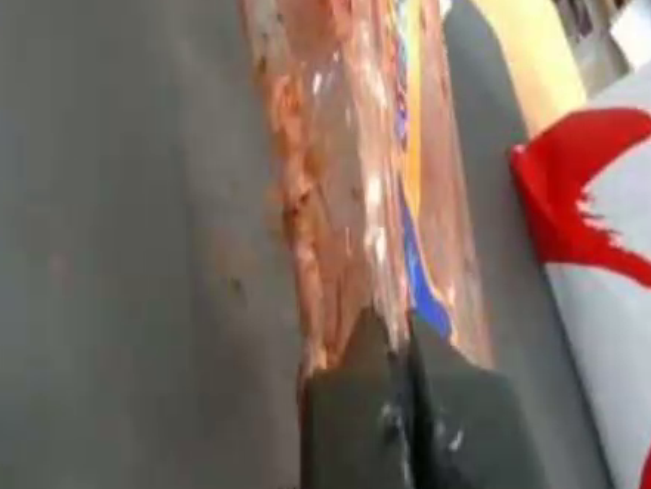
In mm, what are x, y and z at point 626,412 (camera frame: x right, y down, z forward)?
(164, 69, 383)

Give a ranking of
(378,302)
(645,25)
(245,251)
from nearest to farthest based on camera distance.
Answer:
(378,302) → (245,251) → (645,25)

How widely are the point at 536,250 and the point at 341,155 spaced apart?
13.41 inches

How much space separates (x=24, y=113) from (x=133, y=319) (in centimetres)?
3.9

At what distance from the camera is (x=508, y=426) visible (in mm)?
112

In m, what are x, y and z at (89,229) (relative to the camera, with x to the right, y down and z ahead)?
(-0.051, -0.002, 0.157)

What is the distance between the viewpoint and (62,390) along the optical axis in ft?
0.45

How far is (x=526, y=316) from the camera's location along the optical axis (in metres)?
0.39

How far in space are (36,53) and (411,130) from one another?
85mm

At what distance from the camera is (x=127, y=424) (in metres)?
0.14

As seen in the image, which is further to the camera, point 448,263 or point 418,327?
point 448,263

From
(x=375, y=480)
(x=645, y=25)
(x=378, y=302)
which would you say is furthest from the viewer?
(x=645, y=25)

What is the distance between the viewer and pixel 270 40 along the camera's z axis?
0.476 feet

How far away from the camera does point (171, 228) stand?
17.9cm

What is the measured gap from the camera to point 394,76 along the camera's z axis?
158 mm

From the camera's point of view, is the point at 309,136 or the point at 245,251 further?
the point at 245,251

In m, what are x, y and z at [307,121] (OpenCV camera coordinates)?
(-0.003, -0.017, 0.140)

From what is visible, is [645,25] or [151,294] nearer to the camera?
[151,294]

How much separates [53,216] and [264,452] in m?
0.06

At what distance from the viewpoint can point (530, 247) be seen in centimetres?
44.6

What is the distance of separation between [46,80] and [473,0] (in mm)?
443

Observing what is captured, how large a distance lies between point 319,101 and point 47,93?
6.5 cm

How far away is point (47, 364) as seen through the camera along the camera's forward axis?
0.14m
